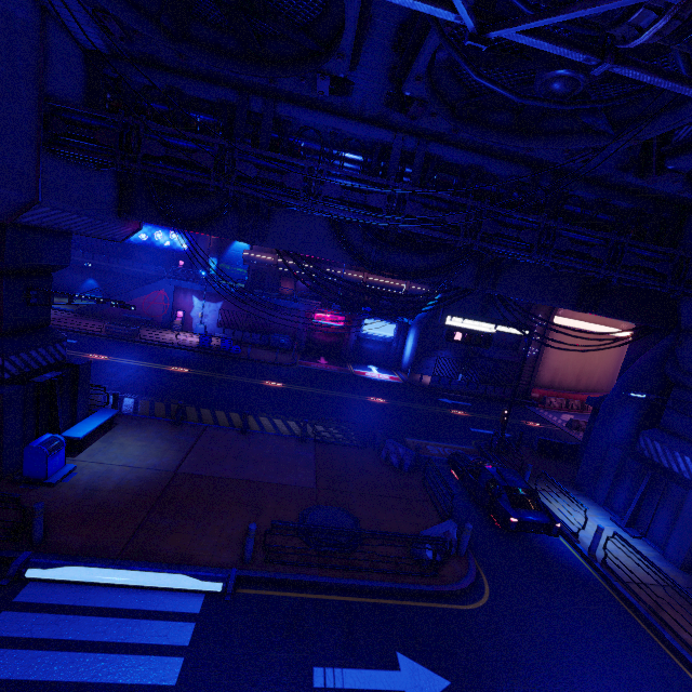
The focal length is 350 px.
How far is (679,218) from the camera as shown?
42.0 feet

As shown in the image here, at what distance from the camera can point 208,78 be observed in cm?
1038

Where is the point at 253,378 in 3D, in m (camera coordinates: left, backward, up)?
(6.47, -24.20, -2.31)

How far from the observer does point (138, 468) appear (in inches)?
471

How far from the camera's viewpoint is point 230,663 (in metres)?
6.91

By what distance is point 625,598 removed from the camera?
10.6 metres

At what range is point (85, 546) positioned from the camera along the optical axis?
28.2 ft

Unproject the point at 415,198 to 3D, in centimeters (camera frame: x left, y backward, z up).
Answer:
(-214, -1063, 454)

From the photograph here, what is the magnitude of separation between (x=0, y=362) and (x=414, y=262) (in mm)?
14340

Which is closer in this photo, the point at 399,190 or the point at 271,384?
the point at 399,190

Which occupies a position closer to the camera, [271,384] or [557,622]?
[557,622]

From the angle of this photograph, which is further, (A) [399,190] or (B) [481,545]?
(B) [481,545]

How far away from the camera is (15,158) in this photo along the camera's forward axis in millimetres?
8781

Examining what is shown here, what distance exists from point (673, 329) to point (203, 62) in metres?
21.3

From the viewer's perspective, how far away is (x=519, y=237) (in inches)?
432

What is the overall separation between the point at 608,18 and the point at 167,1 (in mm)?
6936

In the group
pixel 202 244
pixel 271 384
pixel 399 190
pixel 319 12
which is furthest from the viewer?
pixel 202 244

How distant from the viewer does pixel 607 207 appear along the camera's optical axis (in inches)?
532

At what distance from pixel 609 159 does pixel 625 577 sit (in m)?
13.3

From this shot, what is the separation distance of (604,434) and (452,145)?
568 inches

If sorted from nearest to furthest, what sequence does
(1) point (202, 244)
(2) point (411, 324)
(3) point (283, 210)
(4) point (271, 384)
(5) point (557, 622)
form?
(5) point (557, 622), (3) point (283, 210), (4) point (271, 384), (2) point (411, 324), (1) point (202, 244)

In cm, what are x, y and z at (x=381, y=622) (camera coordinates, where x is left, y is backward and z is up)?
(-85, -838, -669)

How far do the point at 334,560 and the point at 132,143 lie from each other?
12.8 m
